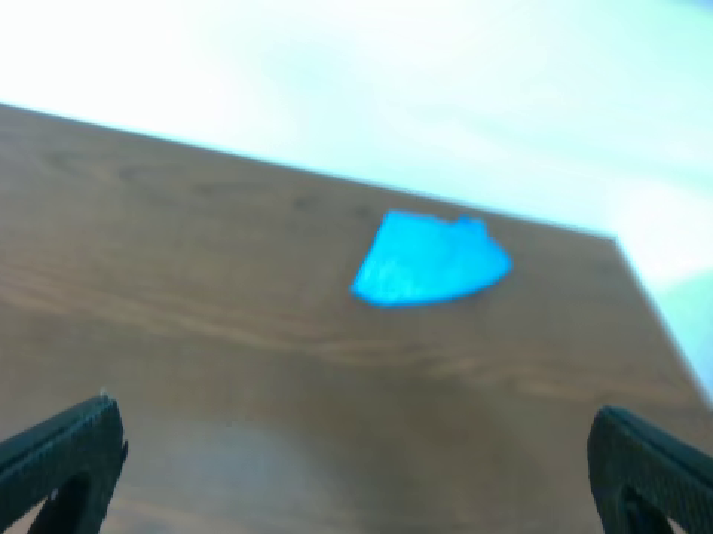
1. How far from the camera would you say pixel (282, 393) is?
473 millimeters.
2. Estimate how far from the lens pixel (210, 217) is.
631 millimeters.
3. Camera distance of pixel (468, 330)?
595 millimeters.
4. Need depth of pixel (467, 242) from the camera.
655 millimeters.
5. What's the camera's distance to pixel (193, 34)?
652 millimeters.
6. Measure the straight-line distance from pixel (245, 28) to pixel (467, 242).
417 millimeters.
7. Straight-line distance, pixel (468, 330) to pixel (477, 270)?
83 millimeters.
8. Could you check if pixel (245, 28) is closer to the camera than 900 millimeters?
Yes.
